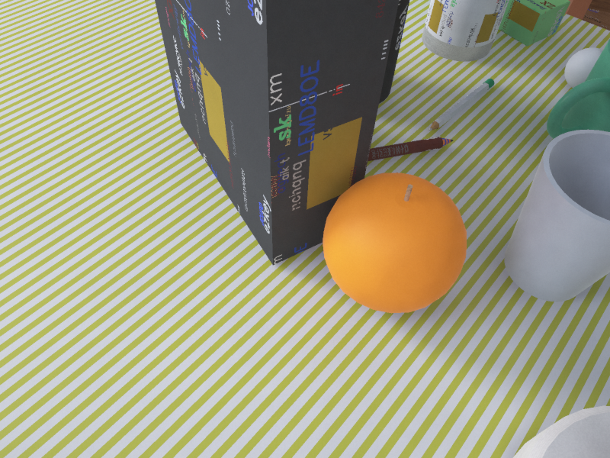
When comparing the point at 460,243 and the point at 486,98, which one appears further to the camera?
the point at 486,98

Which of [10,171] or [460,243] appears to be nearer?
[460,243]

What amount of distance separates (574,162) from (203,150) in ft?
0.808

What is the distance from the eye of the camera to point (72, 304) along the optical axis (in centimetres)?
28.8

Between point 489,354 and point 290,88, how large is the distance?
18.9 centimetres

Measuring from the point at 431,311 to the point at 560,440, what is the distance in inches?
3.82

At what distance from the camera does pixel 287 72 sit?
0.663ft

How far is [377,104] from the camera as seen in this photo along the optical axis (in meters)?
0.249

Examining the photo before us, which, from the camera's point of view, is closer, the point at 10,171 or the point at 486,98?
the point at 10,171

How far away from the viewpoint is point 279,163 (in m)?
0.241

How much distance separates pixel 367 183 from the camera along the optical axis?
0.866 feet

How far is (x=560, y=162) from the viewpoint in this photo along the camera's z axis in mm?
281

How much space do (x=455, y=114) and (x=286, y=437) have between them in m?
0.291

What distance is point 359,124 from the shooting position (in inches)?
9.96

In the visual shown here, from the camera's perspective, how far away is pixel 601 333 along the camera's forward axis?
290 millimetres

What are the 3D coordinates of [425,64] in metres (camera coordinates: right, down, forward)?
(0.113, -0.155, 0.455)

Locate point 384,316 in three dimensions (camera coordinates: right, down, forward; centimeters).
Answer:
(4.8, 5.3, 29.1)
